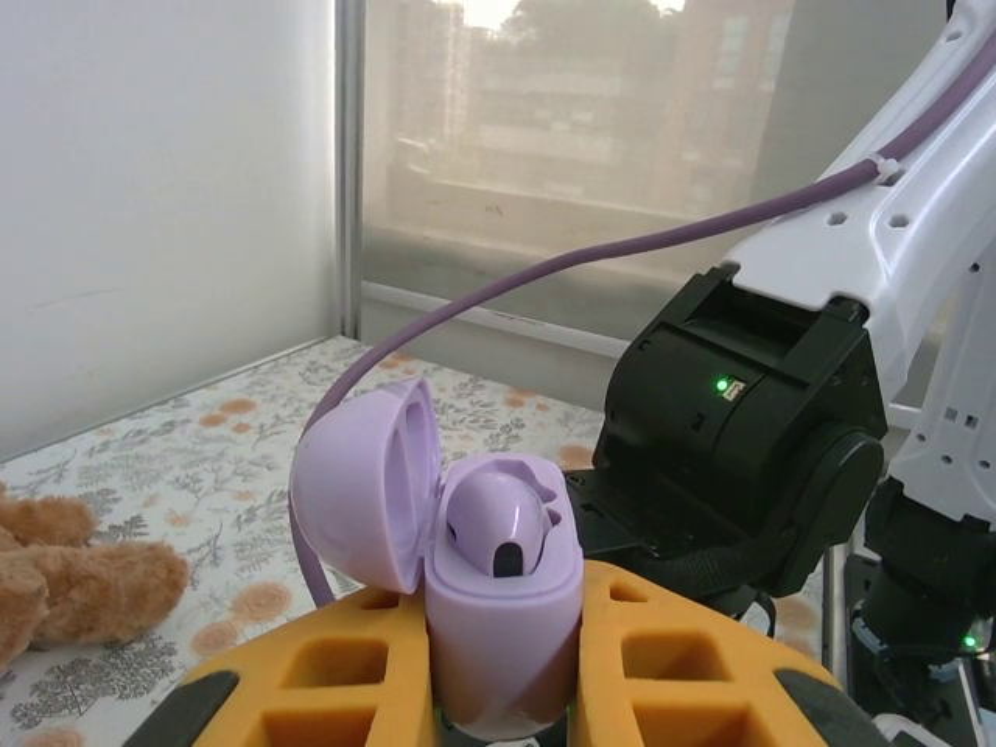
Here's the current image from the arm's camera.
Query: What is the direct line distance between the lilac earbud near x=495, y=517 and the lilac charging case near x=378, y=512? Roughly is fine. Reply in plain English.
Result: A straight line from the lilac earbud near x=495, y=517 to the lilac charging case near x=378, y=512 would be 14 mm long.
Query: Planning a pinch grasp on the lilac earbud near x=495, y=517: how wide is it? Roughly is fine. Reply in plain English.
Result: Measured across, the lilac earbud near x=495, y=517 comes to 13 mm.
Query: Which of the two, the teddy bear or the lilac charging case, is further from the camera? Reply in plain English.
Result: Of the teddy bear and the lilac charging case, the one with the larger depth is the teddy bear.
